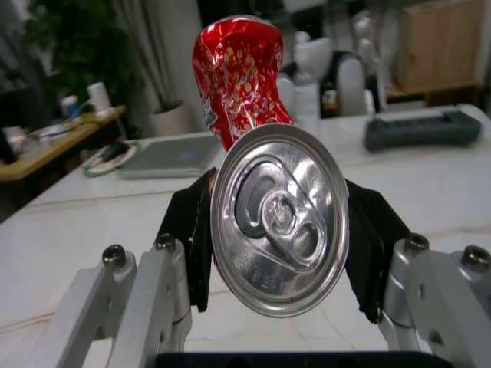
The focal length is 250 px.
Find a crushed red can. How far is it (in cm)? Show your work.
Position in the image: (239, 73)
Endpoints: (199, 90), (277, 73)
Size in pixels = sqrt((277 - 199)^2 + (90 - 73)^2) = 80 px
True size: about 4.5 cm
Distance = focal length * true size / size in pixels = 250 * 4.5 / 80 = 14.1 cm
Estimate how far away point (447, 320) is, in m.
0.061
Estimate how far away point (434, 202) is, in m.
0.337
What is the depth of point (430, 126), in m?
0.444
